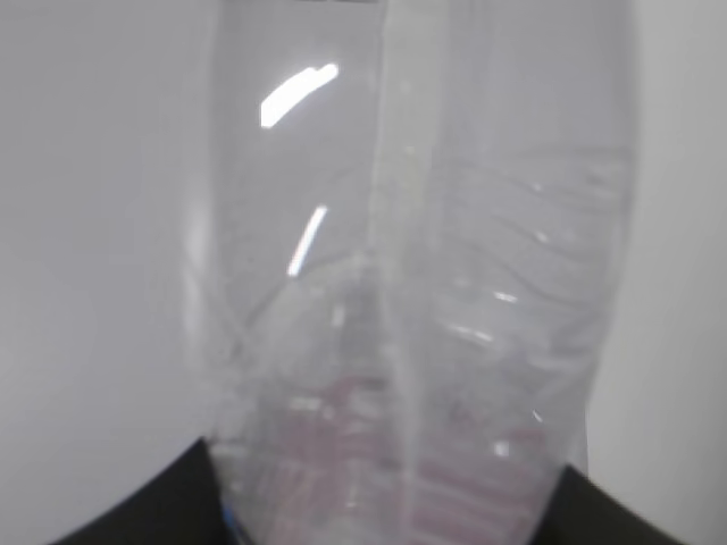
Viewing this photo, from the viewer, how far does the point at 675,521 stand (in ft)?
0.70

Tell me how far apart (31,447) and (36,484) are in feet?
0.06

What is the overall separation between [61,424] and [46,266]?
0.08m

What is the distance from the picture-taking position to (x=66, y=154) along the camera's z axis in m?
0.28

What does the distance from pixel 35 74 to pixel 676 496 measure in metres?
0.34

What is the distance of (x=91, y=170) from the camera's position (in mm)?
281

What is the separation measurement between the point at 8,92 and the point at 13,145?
0.086ft

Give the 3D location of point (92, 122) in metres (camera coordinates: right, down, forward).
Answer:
(-0.136, -0.067, 0.280)

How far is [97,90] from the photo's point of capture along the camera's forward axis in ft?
0.92

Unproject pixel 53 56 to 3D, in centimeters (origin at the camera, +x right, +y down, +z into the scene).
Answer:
(-15.5, -9.9, 27.9)

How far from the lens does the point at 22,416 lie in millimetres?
284

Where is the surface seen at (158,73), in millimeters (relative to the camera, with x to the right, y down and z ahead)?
(-104, -91, 280)

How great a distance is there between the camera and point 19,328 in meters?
0.28

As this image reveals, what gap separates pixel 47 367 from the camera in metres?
0.28

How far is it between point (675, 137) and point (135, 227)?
25.1 cm

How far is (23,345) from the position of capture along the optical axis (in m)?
0.28

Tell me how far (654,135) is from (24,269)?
307 mm

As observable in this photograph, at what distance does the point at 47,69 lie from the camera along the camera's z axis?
27.9 cm
